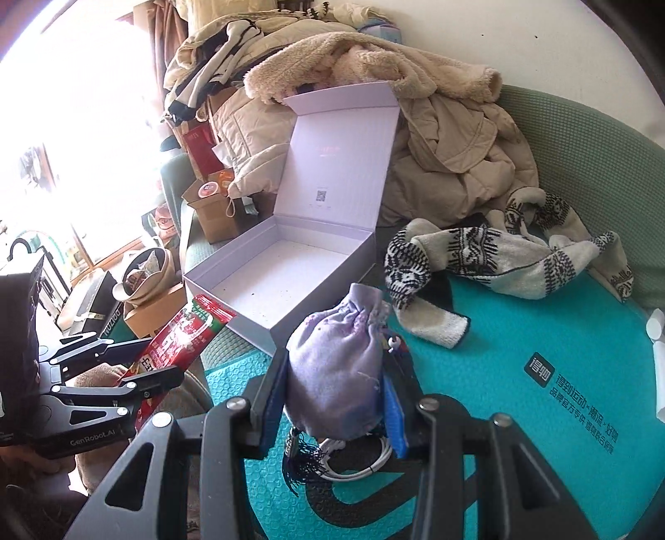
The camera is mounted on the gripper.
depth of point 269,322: 344 millimeters
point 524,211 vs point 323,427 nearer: point 323,427
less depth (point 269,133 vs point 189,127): point 269,133
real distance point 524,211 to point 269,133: 566 millimeters
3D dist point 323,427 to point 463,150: 586 millimeters
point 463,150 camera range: 449 millimeters
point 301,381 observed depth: 103 millimeters
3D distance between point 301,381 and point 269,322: 252 millimeters
